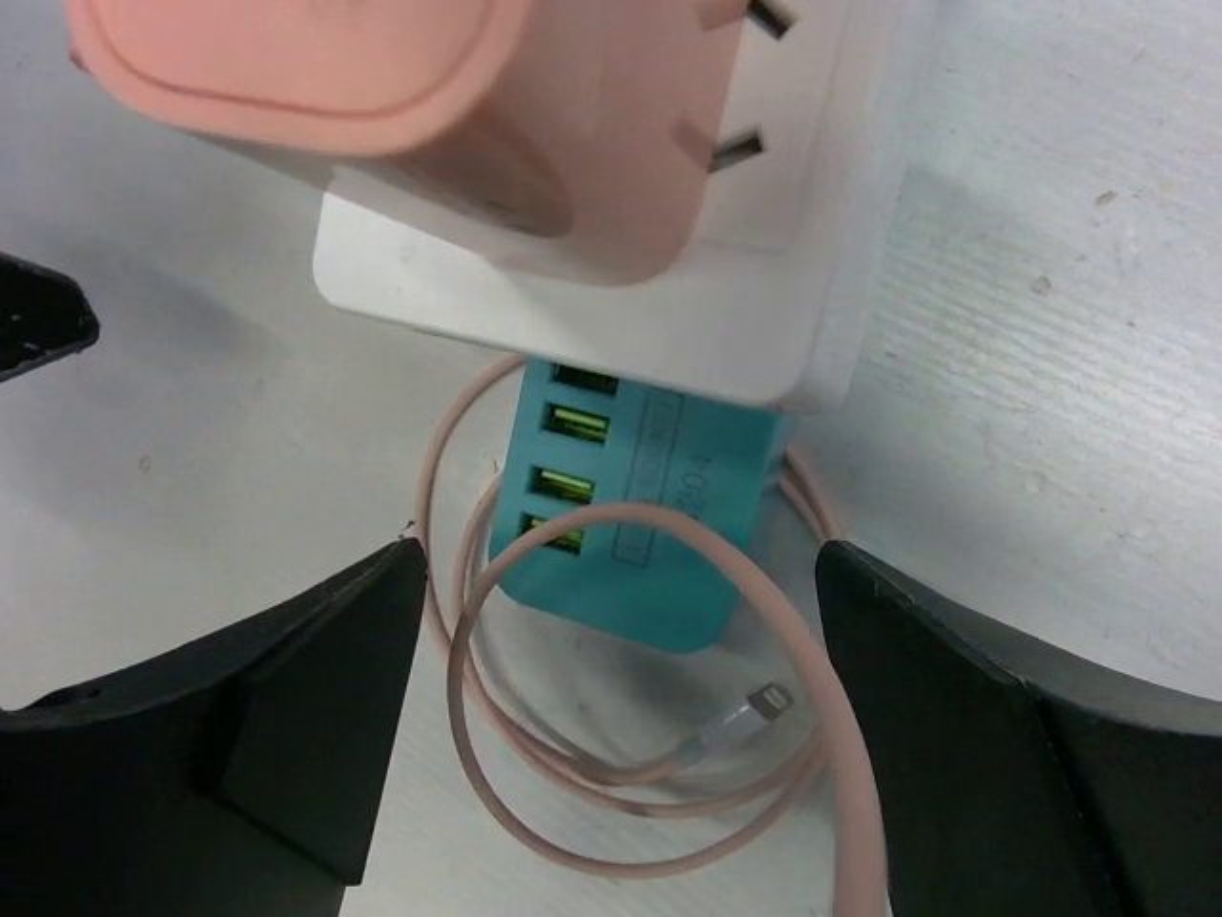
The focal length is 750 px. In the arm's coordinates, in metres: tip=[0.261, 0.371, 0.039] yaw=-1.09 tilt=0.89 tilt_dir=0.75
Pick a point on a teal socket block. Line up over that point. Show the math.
Teal socket block: at (596, 438)
Where the gripper would land: (619, 560)
Offset right in the image ~ -0.003 m
Offset up in the image ~ 0.024 m
Image right, in the arm's axes = (cos(yaw), sin(yaw)) = (cos(-1.09), sin(-1.09)) = (0.462, -0.887)
Image up, in the arm's axes = (-sin(yaw), cos(yaw)) = (0.887, 0.462)
Move = offset right * image right + offset up * image up = -0.003 * (0.462, -0.887) + 0.024 * (0.887, 0.462) = (0.020, 0.014) m
Goal = tip + move = (0.261, 0.371) + (0.020, 0.014) = (0.281, 0.385) m
Distance to move = sqrt(0.020**2 + 0.014**2) = 0.024 m
Lined up to begin with (within 0.02 m)? 0.024 >= 0.02, so no
